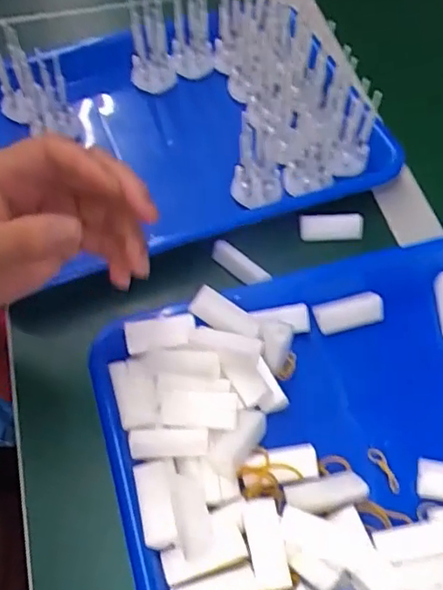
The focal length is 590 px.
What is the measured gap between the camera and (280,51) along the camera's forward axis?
50.7 centimetres

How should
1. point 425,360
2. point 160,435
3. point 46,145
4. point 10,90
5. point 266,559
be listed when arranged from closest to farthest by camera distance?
1. point 46,145
2. point 266,559
3. point 160,435
4. point 425,360
5. point 10,90

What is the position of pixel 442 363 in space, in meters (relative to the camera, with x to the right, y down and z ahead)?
(0.152, 0.047, 0.401)

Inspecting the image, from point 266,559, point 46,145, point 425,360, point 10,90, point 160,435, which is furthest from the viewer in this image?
point 10,90

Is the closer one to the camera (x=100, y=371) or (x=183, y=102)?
(x=100, y=371)

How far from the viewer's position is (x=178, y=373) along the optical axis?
1.181ft

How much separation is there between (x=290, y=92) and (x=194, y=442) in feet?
1.009

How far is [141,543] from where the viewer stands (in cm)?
31.6

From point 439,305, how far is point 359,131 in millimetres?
150

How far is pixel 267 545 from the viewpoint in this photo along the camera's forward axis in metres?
0.312

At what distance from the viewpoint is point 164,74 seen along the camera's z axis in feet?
1.700

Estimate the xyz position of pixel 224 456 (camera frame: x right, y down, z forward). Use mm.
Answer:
(2, 94, 340)

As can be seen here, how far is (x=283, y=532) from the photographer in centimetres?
31.2

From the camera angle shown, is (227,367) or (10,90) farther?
(10,90)

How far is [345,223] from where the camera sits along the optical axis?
0.448 meters

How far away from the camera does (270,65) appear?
0.512 metres

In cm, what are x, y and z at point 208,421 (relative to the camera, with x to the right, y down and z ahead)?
(-0.8, 7.4, 34.4)

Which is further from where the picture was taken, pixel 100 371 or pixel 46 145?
pixel 100 371

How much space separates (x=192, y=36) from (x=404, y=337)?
1.030 feet

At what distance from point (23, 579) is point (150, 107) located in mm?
377

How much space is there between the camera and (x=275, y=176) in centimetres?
45.0

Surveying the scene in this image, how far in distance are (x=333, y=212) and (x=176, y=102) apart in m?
0.174

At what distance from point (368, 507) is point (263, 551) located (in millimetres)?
73
